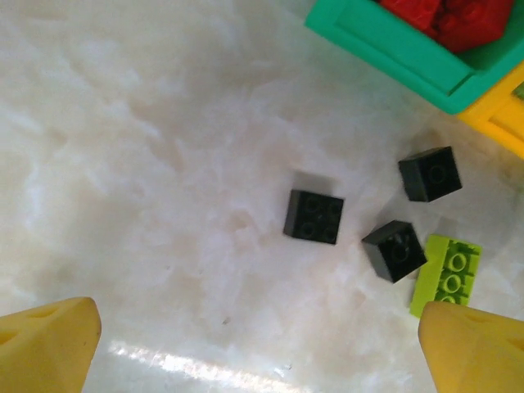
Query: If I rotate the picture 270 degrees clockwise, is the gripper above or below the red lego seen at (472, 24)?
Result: below
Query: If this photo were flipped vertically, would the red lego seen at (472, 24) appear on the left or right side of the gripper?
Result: right
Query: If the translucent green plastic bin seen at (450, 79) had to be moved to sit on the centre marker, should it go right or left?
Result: left
